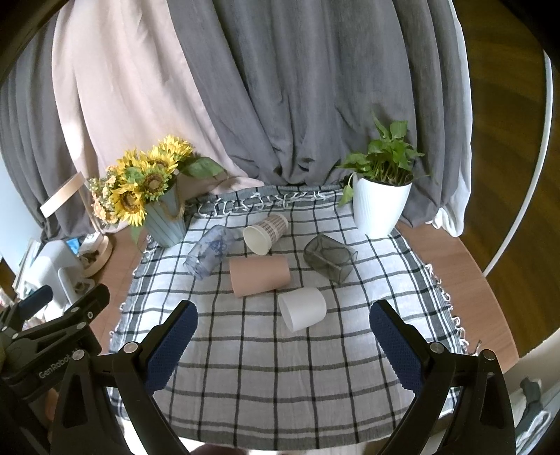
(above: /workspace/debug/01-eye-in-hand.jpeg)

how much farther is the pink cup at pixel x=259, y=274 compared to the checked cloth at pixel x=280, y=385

99 mm

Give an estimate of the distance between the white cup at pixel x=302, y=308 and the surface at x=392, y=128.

408 mm

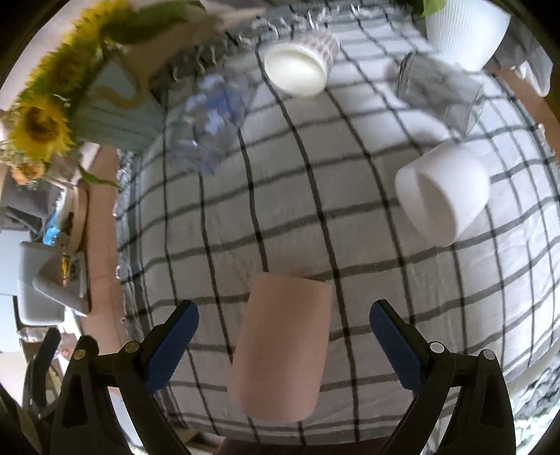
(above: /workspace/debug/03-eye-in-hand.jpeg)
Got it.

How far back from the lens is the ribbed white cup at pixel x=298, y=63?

170 mm

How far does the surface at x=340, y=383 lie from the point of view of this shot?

164 mm

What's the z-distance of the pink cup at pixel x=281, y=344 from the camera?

129 mm

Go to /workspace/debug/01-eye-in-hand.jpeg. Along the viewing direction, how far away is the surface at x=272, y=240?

469 mm

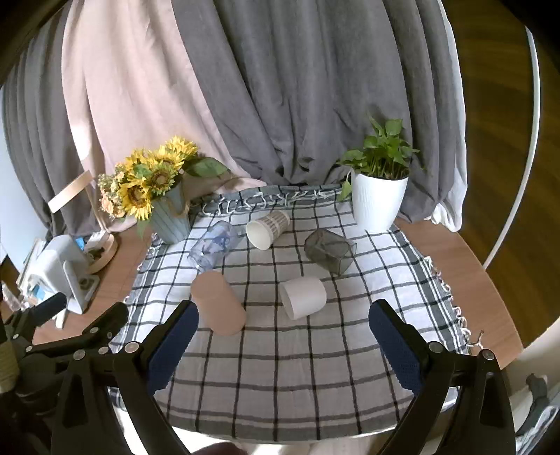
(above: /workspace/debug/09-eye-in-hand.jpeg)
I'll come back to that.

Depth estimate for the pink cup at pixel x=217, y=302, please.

296 mm

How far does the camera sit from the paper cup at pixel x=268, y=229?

472 mm

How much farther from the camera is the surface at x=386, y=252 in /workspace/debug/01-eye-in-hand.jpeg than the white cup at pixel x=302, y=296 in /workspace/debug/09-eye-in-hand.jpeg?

130 mm

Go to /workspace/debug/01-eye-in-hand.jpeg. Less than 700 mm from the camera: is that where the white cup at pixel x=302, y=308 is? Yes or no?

yes

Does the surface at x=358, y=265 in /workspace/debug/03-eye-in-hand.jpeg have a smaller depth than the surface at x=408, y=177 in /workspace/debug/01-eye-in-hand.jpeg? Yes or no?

yes

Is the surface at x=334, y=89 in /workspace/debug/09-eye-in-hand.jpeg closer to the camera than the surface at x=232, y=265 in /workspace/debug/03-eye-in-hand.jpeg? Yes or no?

no

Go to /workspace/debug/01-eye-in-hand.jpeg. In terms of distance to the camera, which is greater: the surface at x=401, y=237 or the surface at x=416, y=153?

the surface at x=401, y=237

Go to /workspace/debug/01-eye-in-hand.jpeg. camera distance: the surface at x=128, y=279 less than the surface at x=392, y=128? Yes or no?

no

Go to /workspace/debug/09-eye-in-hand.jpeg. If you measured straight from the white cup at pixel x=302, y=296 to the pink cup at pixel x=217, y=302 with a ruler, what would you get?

131 mm

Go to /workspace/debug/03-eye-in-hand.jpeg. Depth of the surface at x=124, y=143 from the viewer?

248 mm

